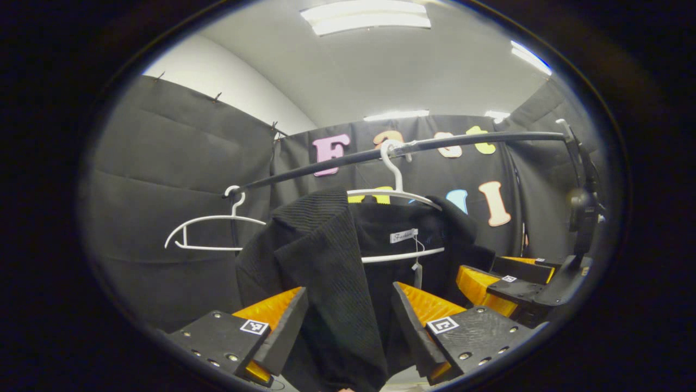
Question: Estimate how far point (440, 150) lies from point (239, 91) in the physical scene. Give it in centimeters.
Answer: Roughly 187.0 centimeters

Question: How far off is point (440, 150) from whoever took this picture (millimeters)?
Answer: Roughly 978 millimeters

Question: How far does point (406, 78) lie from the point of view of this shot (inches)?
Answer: Roughly 68.2 inches

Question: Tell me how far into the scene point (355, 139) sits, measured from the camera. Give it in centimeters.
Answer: Roughly 116.7 centimeters

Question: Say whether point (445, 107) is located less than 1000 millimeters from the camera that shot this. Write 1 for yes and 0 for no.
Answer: 0

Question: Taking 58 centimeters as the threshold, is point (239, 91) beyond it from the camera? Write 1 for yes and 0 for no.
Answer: 1

